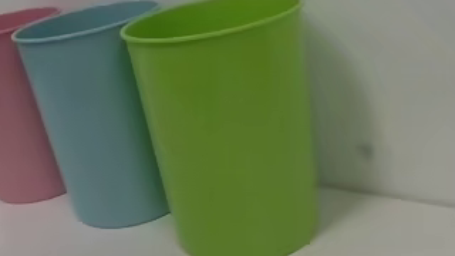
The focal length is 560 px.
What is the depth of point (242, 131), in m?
0.470
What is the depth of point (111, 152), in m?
0.593
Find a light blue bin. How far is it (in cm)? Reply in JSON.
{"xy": [83, 83], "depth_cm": 55.9}
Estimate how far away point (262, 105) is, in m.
0.464
